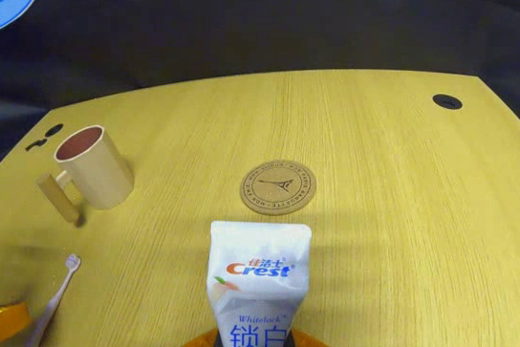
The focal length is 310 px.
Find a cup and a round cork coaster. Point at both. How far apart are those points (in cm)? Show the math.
Cup: at (95, 168), depth ≈ 34.1 cm
Round cork coaster: at (278, 186), depth ≈ 36.4 cm
Offset in the image plane ≈ 22.3 cm
Depth offset = 36.4 − 34.1 = 2.3 cm
Total distance = √(offset in the image plane² + depth offset²) = √(22.3² + 2.3²) = 22.4 cm
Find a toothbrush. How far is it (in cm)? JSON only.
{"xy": [50, 314], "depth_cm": 28.5}
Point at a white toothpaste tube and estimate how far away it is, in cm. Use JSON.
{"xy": [255, 297], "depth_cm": 11.9}
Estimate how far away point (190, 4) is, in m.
0.43
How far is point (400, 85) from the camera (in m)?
0.47
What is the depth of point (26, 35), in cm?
45.0
